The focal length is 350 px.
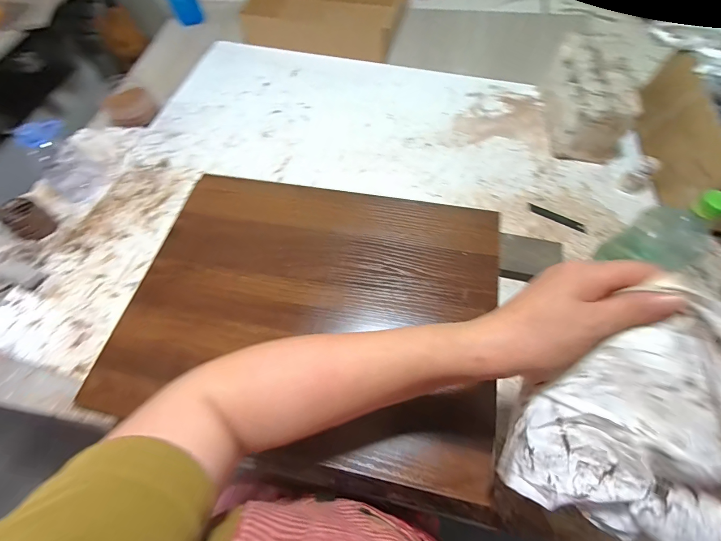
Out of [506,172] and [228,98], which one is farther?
[228,98]

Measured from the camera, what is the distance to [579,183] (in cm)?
63.3

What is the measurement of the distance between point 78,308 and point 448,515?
62.5 centimetres

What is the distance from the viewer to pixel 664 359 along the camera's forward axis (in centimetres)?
21.2

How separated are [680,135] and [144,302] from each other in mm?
862

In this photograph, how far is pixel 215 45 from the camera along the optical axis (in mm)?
864

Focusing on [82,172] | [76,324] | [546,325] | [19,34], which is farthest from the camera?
[19,34]

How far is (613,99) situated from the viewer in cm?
58.7

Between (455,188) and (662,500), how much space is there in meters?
0.51

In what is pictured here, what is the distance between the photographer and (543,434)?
0.24 m

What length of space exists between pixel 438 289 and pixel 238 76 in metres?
0.74

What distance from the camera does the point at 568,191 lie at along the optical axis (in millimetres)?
626

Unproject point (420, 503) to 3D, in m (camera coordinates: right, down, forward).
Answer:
(0.073, 0.283, 0.420)

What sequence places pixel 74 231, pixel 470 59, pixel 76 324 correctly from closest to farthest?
pixel 76 324 → pixel 74 231 → pixel 470 59

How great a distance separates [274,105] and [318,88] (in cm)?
11.2

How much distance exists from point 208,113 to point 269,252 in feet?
1.65

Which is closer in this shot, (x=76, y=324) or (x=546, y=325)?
(x=546, y=325)

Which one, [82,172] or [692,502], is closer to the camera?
[692,502]

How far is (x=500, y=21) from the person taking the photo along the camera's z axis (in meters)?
0.90

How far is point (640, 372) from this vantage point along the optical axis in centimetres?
21.5

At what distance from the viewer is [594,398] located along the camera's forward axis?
0.734 feet

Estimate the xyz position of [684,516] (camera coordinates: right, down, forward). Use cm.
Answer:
(21.2, 16.1, 22.6)

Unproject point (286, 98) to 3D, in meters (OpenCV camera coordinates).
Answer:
(-0.169, -0.392, 0.789)
